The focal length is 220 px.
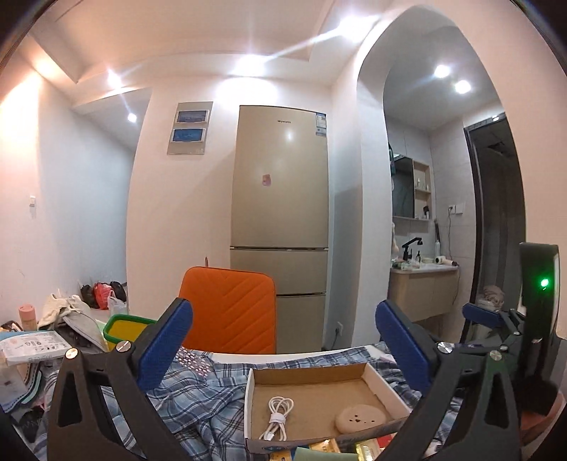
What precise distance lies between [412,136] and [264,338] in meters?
2.40

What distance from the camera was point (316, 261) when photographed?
3.817 ft

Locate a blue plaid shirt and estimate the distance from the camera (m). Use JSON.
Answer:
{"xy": [198, 400], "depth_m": 0.258}

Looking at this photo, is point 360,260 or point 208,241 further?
point 208,241

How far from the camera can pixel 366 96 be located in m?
1.29

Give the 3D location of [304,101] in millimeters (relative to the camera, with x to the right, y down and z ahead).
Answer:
(202, -1219, 1695)

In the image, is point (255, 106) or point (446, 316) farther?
point (446, 316)

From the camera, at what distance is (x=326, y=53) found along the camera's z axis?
126.0 cm

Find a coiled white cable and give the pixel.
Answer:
(278, 417)

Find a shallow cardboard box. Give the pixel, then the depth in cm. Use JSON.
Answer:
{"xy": [319, 396], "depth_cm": 32.1}

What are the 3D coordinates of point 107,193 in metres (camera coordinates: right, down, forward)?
(-2.591, -0.640, 2.398)

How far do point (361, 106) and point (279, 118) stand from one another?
2.194ft

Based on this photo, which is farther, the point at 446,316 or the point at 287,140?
the point at 446,316

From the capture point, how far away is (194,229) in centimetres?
155.2

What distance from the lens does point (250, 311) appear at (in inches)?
25.98

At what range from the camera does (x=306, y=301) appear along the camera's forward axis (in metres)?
1.15

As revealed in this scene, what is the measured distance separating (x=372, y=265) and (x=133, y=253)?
1.79 meters

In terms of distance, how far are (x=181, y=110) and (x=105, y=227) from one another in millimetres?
2176

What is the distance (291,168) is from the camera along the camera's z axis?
44.93 inches

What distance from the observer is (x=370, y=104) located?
130.4 cm

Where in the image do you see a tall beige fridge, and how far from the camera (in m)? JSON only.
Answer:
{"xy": [279, 220], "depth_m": 1.129}
